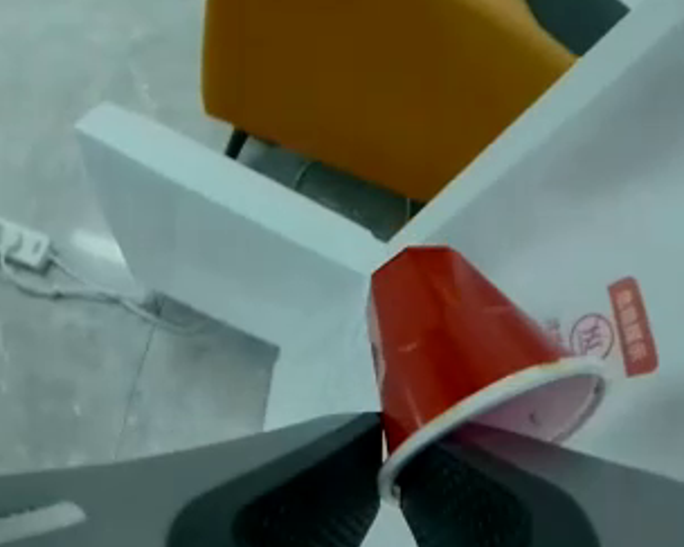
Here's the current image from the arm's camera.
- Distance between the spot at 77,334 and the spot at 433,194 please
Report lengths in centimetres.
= 70.0
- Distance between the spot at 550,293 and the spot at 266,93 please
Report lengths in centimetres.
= 53.9
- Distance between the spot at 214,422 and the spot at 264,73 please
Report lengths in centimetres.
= 57.2
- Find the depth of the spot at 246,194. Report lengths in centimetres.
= 27.2
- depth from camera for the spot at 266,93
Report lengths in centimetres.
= 52.0
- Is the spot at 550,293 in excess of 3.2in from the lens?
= yep
